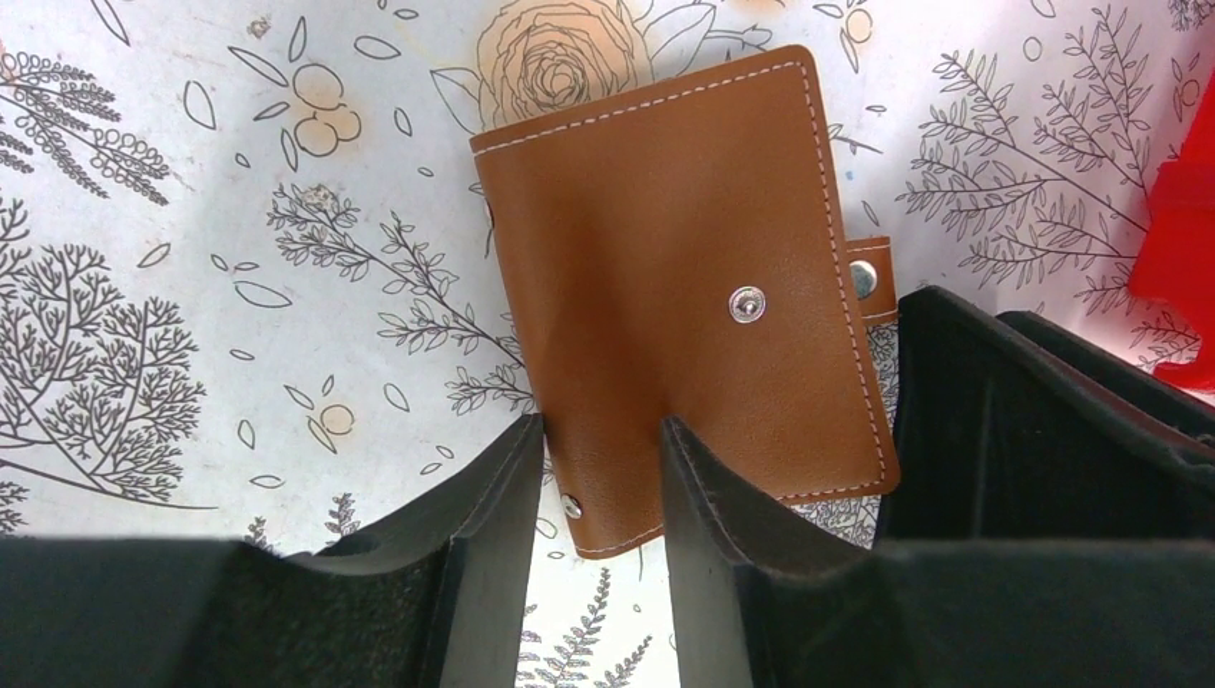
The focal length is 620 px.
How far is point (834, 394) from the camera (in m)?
0.143
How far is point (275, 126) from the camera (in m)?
0.125
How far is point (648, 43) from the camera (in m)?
0.140
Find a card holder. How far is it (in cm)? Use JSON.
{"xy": [659, 187], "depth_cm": 13.0}
